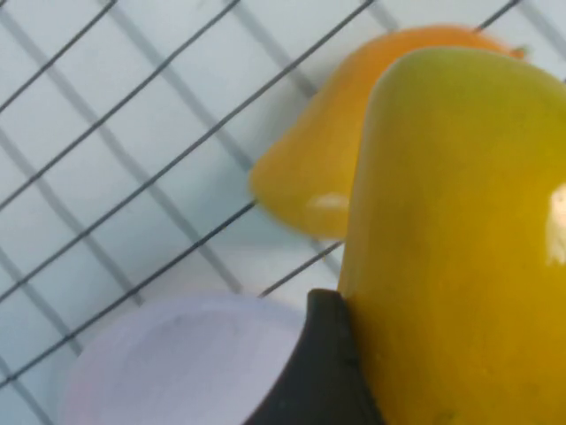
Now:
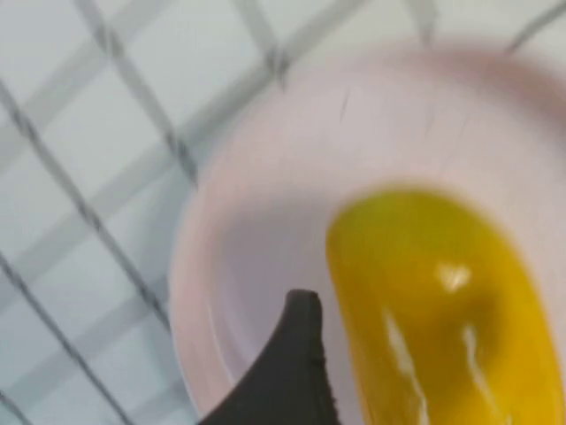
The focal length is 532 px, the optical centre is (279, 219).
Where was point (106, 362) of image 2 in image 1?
out of view
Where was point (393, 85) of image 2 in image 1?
[206, 313]
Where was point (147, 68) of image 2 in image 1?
[46, 296]
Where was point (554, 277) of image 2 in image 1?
out of view
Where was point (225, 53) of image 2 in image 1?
[98, 287]
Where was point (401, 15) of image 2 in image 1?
[208, 266]
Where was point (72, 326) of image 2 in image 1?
out of view
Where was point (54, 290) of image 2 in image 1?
out of view
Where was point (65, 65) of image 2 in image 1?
out of view
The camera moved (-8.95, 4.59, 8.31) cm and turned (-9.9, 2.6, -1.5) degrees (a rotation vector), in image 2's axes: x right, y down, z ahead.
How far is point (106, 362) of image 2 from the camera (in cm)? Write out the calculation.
Match in image 1: out of view, so can't triangulate
Depth by eye ≈ 25.5 cm
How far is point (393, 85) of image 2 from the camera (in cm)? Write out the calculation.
Match in image 1: (206, 313)
Lens distortion: small
With the camera's turn undone = (206, 313) rotated by (9.9, -2.6, 1.5) degrees = (181, 218)
Shift in x = 181 − 393 = -212 px
Pixels from centre = 181 − 279 = -98 px
Depth = (focal length × move right − pixels from centre × move ahead) ÷ shift = (532 × (-8.95) − (-98) × 8.31) ÷ (-212) = (-4761.4 − (-814.38)) ÷ (-212) = -3947.02 ÷ (-212) = 18.6 cm
